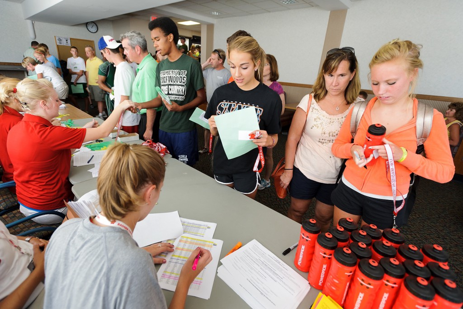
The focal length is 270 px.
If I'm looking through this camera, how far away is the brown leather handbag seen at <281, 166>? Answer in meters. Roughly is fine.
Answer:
Its depth is about 1.7 m.
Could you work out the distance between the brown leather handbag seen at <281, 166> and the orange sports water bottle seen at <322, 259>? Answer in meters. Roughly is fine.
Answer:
It's about 0.9 m.
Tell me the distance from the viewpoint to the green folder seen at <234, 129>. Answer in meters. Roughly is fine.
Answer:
Maybe 1.3 m.
